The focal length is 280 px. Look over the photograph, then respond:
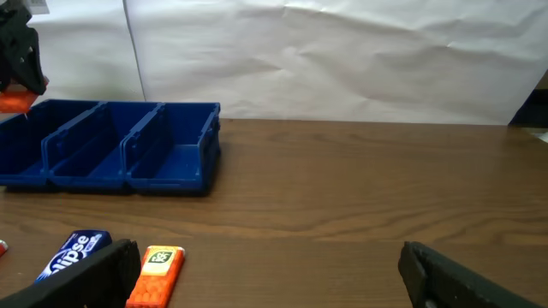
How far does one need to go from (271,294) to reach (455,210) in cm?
27.5

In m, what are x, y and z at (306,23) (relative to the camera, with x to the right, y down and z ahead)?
(0.062, -0.244, 0.511)

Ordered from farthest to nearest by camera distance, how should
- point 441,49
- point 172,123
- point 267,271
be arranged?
point 441,49
point 172,123
point 267,271

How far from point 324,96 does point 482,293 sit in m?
0.543

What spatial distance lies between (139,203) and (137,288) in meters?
0.143

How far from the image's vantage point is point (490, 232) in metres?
0.339

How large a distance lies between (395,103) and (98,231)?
56.1 cm

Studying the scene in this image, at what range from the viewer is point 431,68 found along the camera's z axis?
0.546 m

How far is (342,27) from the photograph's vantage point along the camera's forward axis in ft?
1.682

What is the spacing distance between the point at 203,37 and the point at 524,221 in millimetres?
575

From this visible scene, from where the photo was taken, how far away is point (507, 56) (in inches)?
20.89

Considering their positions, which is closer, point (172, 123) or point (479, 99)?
point (172, 123)

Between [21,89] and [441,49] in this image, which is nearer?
[21,89]

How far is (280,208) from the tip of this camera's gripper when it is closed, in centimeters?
27.2

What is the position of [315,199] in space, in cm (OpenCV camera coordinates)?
(5.9, 5.9, 38.6)

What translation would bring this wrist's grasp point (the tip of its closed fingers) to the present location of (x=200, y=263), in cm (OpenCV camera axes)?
(-7.5, 8.2, 19.3)

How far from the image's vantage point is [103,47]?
53.9 cm

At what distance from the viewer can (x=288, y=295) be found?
0.866 ft

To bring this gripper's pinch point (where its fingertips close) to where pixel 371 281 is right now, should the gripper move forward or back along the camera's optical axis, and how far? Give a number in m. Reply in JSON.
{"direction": "forward", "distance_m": 0.180}

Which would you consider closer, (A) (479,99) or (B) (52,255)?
(B) (52,255)

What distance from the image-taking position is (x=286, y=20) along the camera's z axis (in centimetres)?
51.0

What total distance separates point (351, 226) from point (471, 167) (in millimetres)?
275

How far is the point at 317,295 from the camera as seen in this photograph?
0.265m

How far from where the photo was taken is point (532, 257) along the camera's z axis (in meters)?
0.309

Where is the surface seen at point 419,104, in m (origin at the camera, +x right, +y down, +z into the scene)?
(0.310, -0.109, 0.587)

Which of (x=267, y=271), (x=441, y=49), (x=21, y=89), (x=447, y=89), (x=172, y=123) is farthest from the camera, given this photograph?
(x=447, y=89)

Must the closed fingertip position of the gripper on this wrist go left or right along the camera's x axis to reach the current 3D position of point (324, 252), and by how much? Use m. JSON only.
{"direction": "right", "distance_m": 0.056}
